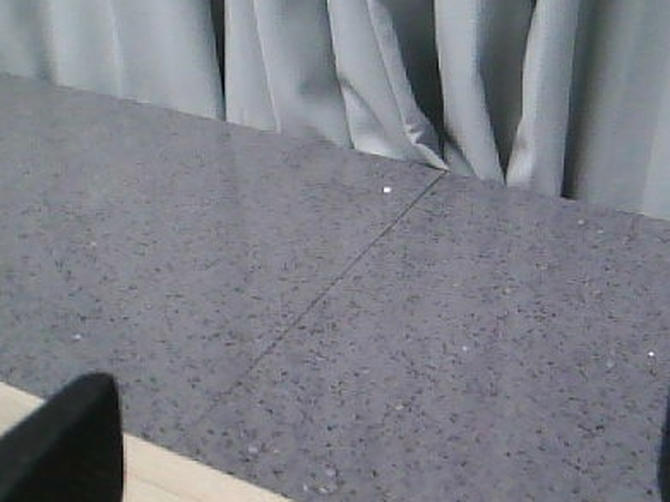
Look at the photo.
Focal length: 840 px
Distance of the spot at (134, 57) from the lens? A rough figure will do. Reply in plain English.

I'd estimate 71cm.

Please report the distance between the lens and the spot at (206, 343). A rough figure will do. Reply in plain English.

It's 44cm away.

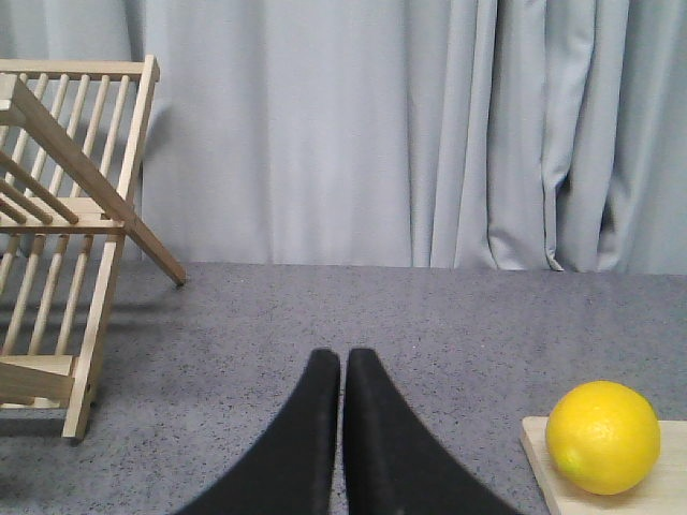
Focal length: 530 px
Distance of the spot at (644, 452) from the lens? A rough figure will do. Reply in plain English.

I'd estimate 33cm.

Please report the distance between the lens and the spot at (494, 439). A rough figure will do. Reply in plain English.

It's 43cm away.

